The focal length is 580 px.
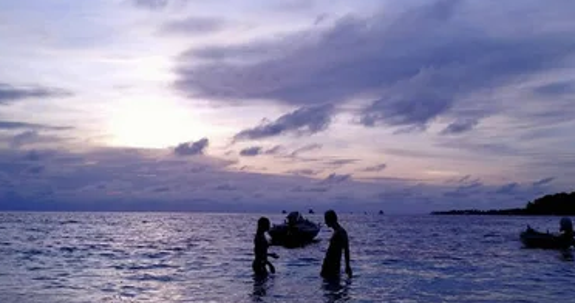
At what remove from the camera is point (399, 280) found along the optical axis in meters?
19.4

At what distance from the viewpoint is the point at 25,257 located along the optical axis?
2724cm

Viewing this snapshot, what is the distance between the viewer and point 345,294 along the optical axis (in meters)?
15.3

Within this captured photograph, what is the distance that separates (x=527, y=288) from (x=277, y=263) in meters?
11.1

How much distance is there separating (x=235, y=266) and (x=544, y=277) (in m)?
11.7

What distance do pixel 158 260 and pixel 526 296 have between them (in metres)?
17.0

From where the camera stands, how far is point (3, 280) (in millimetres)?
17945

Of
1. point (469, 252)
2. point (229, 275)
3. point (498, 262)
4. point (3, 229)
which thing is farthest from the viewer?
point (3, 229)

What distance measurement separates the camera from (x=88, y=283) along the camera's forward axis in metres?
17.8

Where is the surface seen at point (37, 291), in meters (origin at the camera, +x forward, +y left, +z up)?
(15.70, 6.84, -3.84)

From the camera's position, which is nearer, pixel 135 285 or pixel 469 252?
pixel 135 285

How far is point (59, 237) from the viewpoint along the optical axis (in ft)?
163

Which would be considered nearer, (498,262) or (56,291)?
(56,291)

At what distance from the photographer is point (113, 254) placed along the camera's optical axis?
3079 cm

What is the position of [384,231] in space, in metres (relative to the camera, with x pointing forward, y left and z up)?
(74.83, -12.63, -10.45)

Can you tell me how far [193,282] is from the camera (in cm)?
1814

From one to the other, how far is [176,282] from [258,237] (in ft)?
9.92

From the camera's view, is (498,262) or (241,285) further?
(498,262)

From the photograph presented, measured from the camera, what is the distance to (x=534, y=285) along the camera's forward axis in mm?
18281

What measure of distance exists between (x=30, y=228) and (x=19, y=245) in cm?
3921

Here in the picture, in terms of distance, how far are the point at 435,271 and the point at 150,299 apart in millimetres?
12707

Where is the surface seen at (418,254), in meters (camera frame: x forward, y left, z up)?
(33.09, -7.56, -5.97)

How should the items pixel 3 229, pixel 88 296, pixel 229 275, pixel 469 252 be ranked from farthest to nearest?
pixel 3 229 → pixel 469 252 → pixel 229 275 → pixel 88 296
